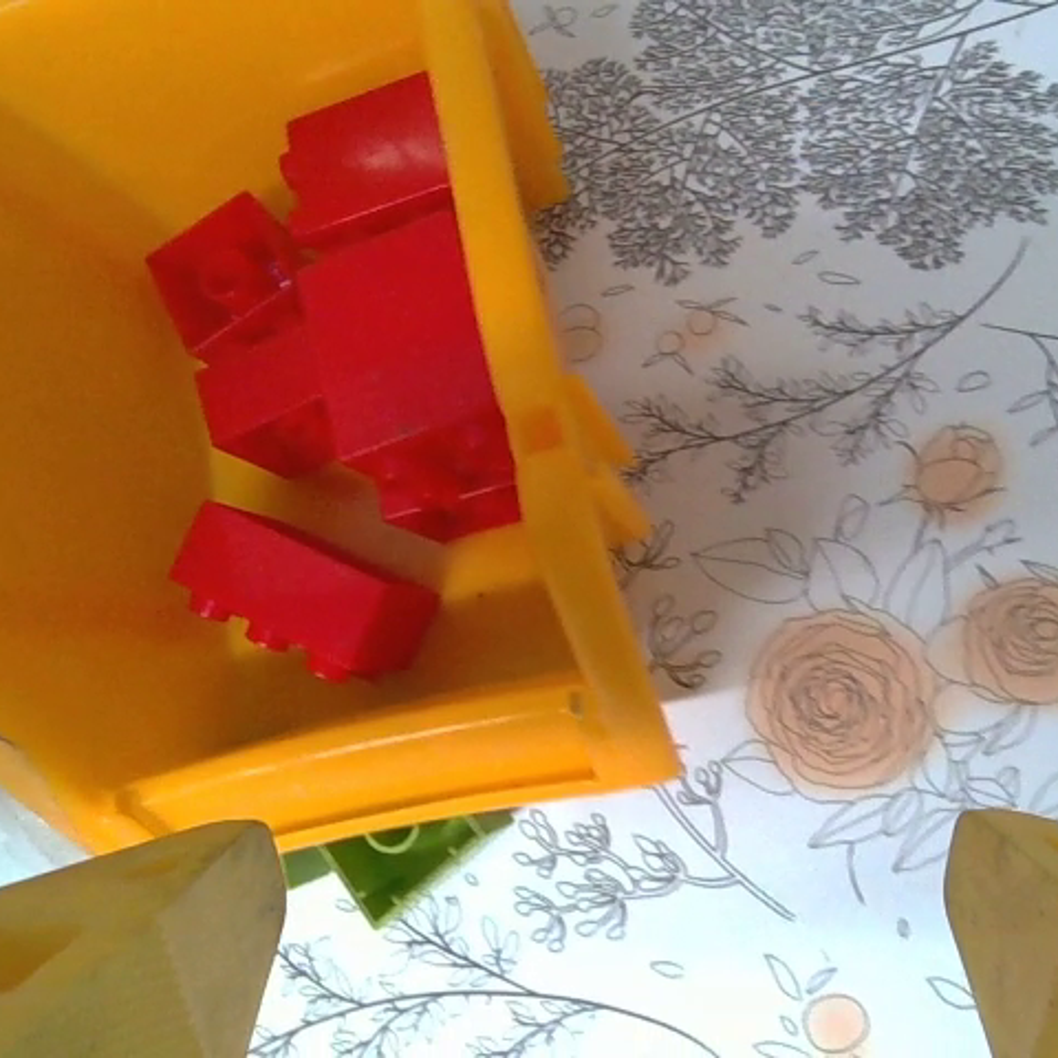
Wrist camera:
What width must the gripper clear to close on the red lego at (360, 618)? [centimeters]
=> 2.5 cm
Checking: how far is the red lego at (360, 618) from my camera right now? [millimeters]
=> 176 mm
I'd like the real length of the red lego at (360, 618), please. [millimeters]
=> 55 mm
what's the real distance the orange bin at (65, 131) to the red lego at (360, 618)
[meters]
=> 0.131 m
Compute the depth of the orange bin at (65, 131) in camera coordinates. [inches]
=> 7.6 in
